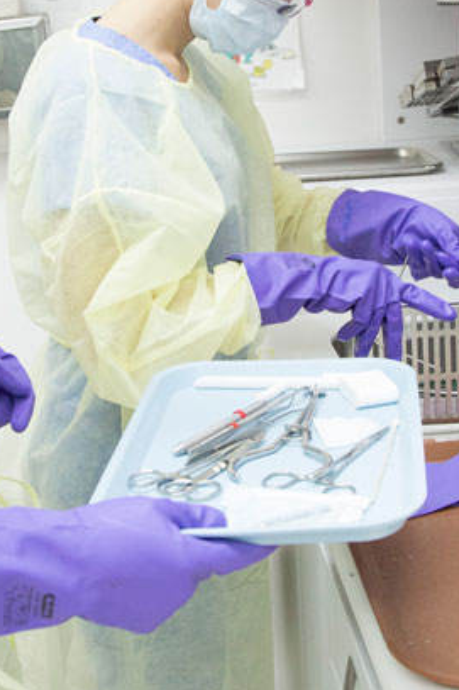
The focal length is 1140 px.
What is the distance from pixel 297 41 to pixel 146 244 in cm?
137

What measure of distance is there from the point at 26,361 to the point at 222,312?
1.29 metres

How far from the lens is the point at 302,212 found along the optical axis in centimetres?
179

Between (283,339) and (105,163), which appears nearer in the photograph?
(105,163)

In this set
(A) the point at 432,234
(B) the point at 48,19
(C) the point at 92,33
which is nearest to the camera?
(C) the point at 92,33

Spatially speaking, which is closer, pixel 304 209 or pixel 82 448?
pixel 82 448

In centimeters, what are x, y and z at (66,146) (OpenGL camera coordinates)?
(-18, 22, -128)

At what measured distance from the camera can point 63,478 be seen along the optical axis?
149cm

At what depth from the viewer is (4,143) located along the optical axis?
2513 millimetres

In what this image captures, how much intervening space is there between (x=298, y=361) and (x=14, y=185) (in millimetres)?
427

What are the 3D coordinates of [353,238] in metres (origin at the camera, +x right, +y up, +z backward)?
(0.19, 0.16, -1.72)

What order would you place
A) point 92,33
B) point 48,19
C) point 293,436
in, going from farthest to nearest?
1. point 48,19
2. point 92,33
3. point 293,436

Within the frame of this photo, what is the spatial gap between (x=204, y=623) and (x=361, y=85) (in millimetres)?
1430

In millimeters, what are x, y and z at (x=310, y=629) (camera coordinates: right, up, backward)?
(103, -361, -1483)

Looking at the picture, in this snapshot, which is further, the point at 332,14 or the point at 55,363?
the point at 332,14

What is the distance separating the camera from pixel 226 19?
4.53 feet

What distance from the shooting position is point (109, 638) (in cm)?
148

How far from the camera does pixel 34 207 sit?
51.1 inches

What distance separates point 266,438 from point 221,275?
0.92 ft

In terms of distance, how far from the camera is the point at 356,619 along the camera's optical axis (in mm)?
1085

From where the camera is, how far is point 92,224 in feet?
4.12

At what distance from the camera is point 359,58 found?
2.50m

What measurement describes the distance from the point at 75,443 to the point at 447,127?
136cm
